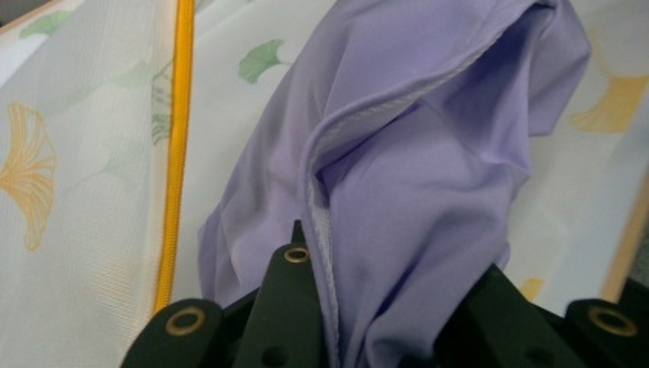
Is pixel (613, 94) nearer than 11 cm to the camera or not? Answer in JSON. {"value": false}
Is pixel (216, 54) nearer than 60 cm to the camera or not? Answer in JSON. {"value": true}
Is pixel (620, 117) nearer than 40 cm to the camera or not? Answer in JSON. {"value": true}
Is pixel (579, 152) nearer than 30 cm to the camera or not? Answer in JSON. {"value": true}
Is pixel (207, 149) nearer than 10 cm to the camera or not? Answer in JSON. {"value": false}
